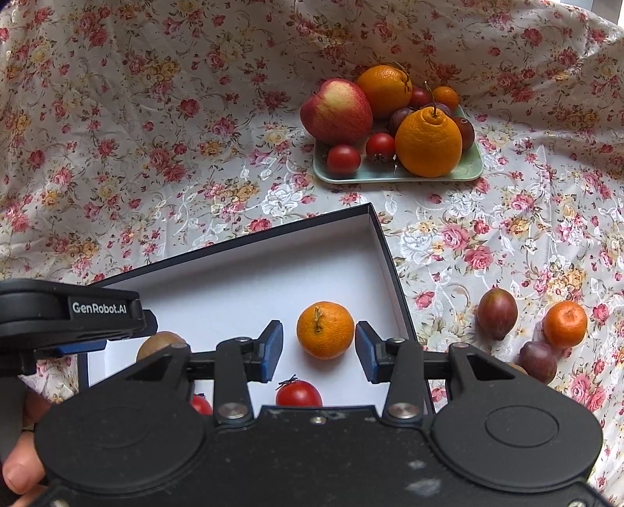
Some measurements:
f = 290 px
Of the two, the green tray at 468,169 and the mandarin at 326,328, the farther is the green tray.
The estimated width of the mandarin at 326,328 is 40 mm.
Taking depth into account, the floral cloth at 152,136 and the green tray at 468,169 are 377 mm apart.
The distance from the camera to the floral cloth at 152,136 is 300 mm.
